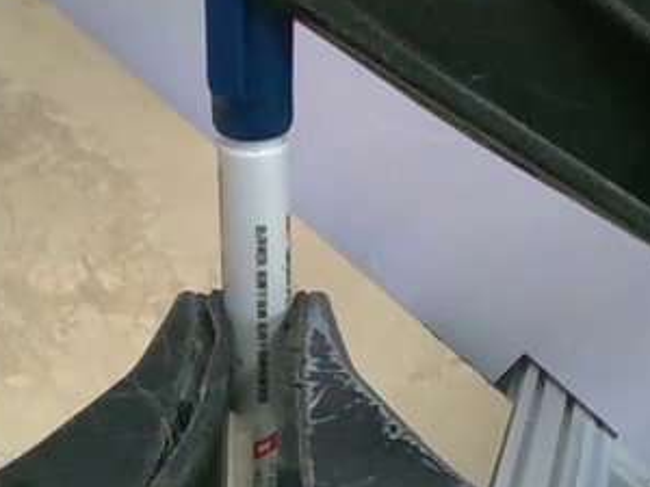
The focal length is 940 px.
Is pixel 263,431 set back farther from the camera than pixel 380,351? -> No
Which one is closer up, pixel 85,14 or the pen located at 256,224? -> The pen located at 256,224
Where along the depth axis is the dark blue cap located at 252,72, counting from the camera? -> 0.115 m
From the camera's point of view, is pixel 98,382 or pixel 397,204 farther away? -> Pixel 397,204
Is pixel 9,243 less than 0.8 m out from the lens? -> Yes
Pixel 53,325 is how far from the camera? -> 0.526 m
